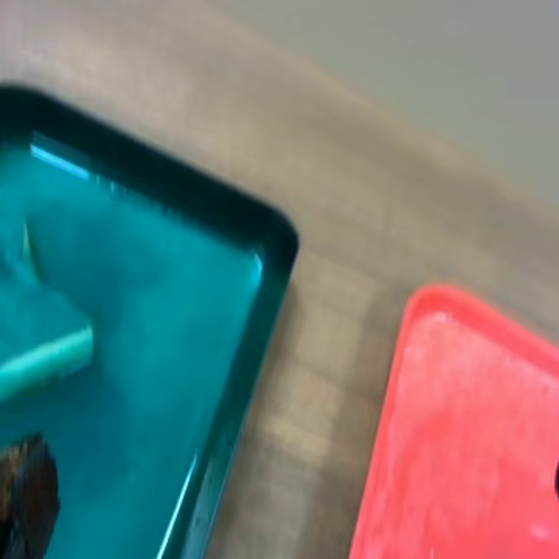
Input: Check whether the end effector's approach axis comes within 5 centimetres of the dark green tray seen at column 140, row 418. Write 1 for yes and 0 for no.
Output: 0
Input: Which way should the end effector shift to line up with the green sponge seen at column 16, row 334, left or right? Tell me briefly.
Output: My answer: left.
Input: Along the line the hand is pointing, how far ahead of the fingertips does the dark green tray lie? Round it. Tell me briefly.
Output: It's 11 centimetres.
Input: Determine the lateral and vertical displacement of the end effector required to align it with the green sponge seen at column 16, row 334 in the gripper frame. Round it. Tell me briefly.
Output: Shift 12 centimetres to the left and 4 centimetres down.
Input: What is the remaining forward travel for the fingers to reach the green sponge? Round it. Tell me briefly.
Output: Looks like 10 centimetres.
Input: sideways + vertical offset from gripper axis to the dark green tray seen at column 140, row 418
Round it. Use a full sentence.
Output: Move the gripper 8 centimetres to the left and 9 centimetres down.
